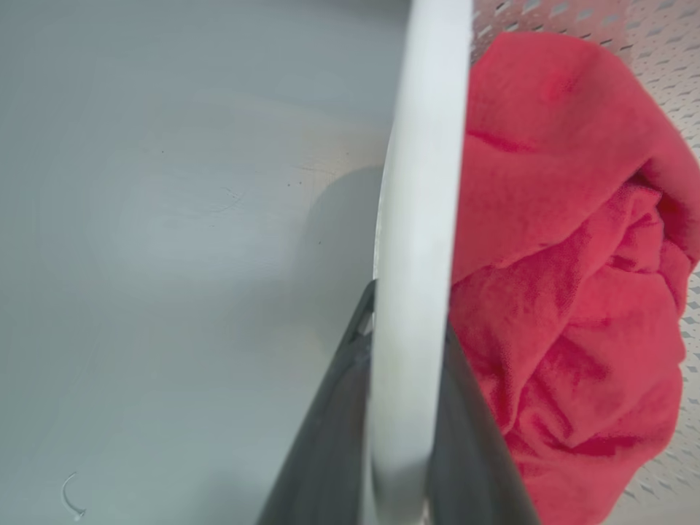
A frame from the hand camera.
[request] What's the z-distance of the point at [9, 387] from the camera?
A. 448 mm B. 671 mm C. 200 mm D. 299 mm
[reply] C
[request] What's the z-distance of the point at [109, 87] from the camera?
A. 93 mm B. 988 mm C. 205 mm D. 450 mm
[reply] C
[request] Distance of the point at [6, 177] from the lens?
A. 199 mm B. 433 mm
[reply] A
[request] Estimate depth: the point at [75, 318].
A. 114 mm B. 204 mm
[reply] B
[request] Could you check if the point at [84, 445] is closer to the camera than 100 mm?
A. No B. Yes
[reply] A
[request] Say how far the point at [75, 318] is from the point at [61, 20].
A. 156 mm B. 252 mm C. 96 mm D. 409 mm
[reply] A
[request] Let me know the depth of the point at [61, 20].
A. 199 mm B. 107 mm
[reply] A
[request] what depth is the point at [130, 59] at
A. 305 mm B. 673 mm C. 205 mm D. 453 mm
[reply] C
